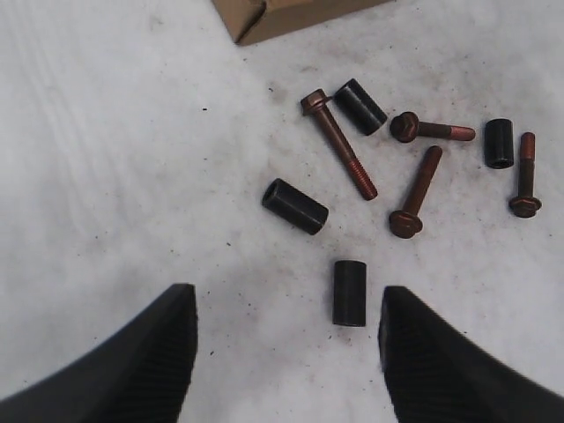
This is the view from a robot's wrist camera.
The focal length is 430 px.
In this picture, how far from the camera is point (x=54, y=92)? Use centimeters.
20.6 cm
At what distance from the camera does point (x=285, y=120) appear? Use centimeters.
25.8 cm
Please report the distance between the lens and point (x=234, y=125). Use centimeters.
24.3 cm
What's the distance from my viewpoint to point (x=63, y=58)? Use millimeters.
212 mm
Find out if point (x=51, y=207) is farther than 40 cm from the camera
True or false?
false
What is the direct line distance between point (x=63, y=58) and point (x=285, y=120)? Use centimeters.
11.9 cm
